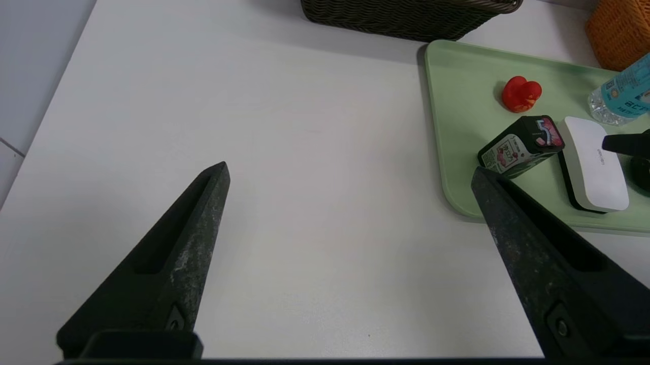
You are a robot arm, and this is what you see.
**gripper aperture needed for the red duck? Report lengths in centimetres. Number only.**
4.4

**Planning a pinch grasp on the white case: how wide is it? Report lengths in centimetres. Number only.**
6.5

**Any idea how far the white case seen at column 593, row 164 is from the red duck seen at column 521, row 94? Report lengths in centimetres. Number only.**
12.1

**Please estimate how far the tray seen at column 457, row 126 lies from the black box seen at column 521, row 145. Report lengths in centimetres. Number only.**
9.5

